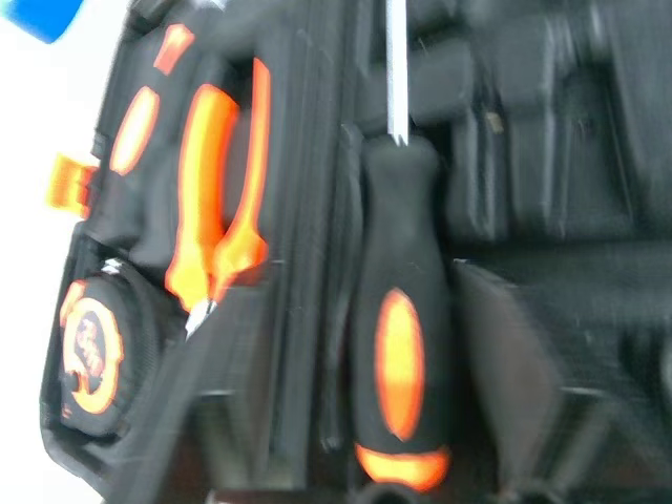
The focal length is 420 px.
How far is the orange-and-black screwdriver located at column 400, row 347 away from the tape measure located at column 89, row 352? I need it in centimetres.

11.4

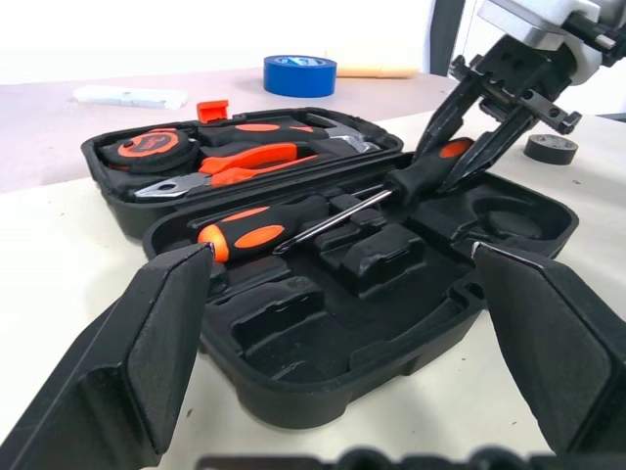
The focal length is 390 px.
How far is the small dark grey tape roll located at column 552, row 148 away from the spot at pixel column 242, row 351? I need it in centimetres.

38.9

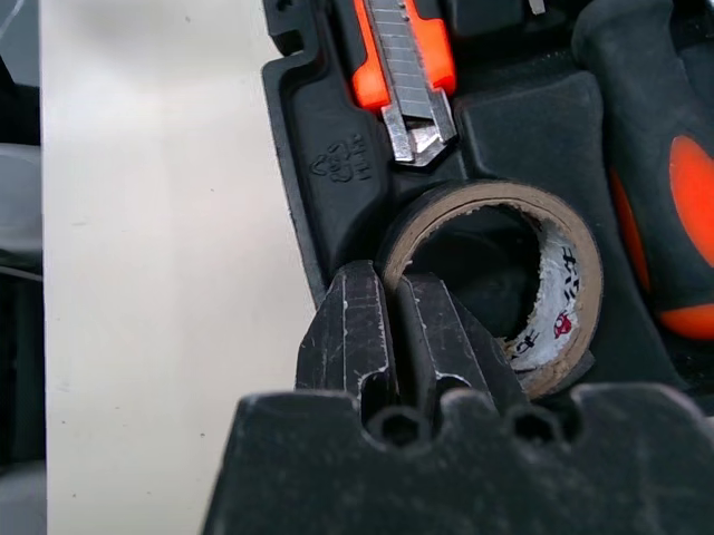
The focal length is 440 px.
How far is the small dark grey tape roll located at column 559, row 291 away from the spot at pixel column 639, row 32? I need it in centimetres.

6.8

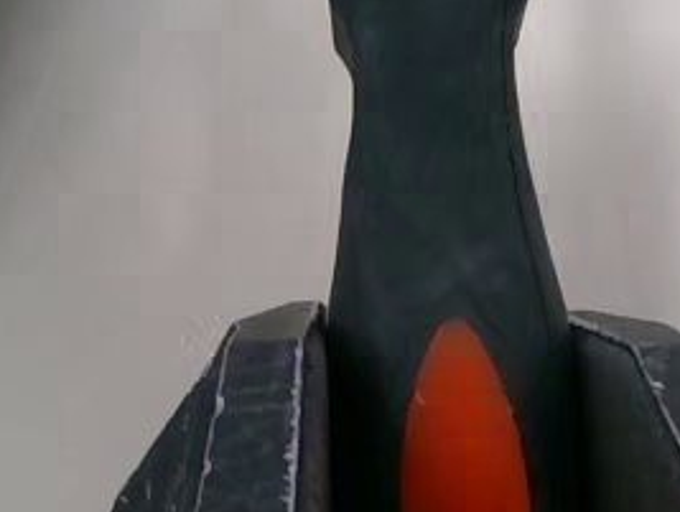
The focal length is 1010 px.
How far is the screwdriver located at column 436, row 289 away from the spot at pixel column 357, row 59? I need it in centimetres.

2.6

